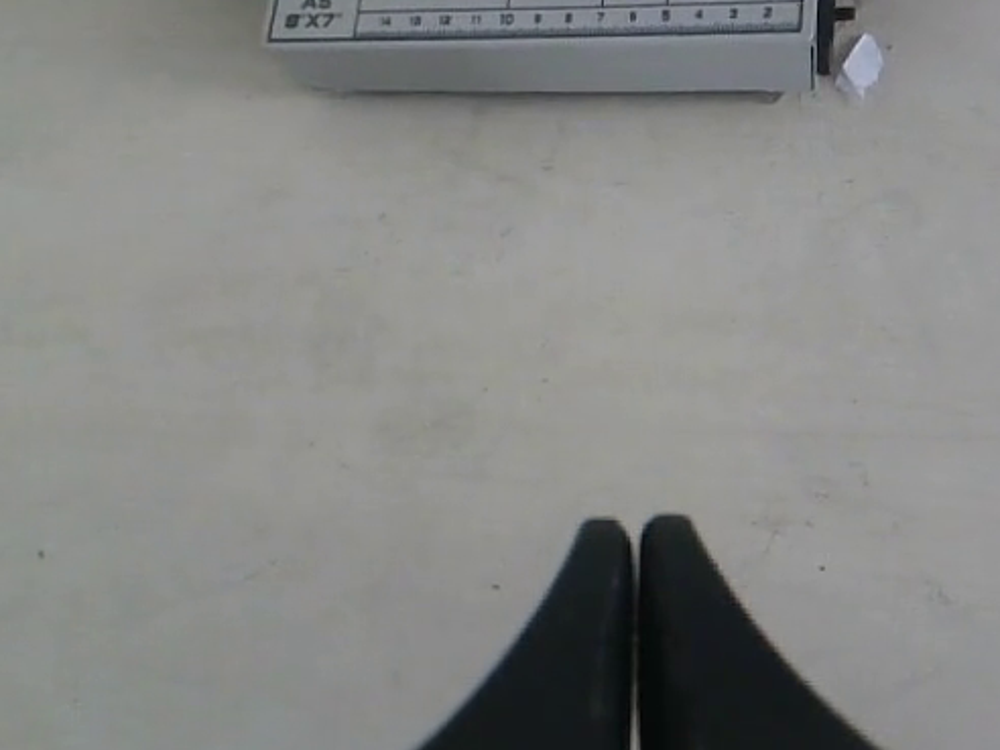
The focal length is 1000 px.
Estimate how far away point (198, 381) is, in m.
0.346
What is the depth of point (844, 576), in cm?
28.7
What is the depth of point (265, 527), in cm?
32.8
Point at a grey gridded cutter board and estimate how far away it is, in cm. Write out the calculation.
Location: (576, 9)
Edges: (269, 10), (816, 10)
Size in the image = 816 - 269 = 547 px
Physical size ≈ 17.6 cm
Depth = focal length * physical size / size in the image = 1000 * 17.6 / 547 = 32.2 cm
